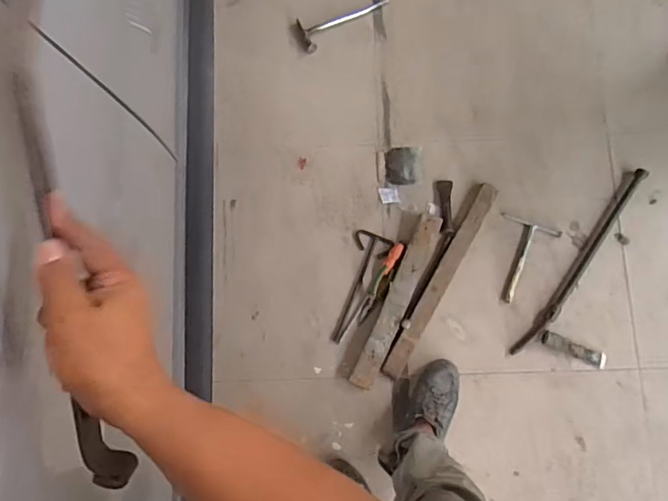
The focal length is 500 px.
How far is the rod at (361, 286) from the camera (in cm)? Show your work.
Edges: (388, 238), (330, 340)
Actual size ≈ 29.9 cm
Size in the image = √((388 - 330)² + (340 - 238)²) = 117 px
Depth = focal length × actual size / size in the image = 500 × 29.9 / 117 = 127.8 cm
